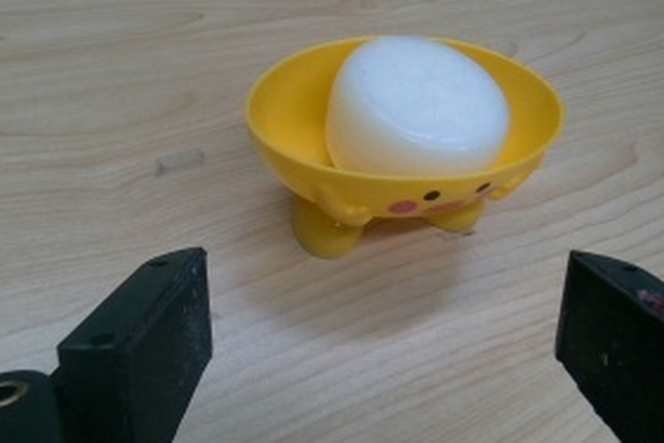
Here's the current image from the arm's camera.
how far away is the white ball at pixel x=420, y=104 from the small yellow dish at pixel x=342, y=199
In meters, please.
Answer: roughly 0.042 meters
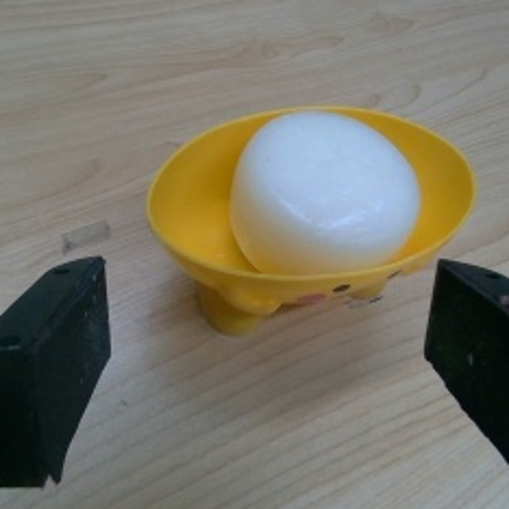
how far away is the bowl at pixel x=242, y=294 from the white ball at pixel x=325, y=190
In meters, please.
Answer: roughly 0.043 meters
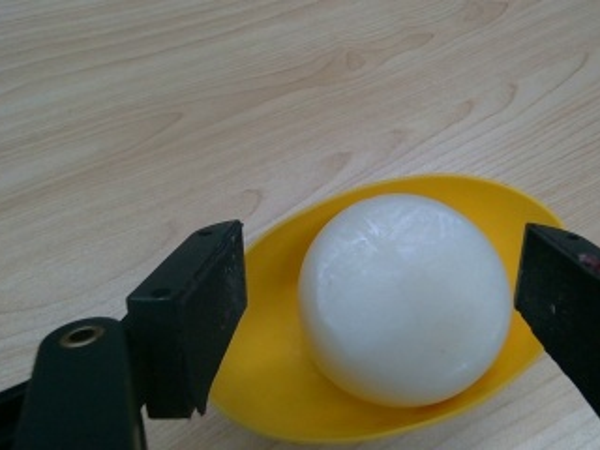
how far away is the white ball at pixel x=405, y=304 from the small yellow dish at pixel x=272, y=392
In meters, please.
Answer: roughly 0.050 meters
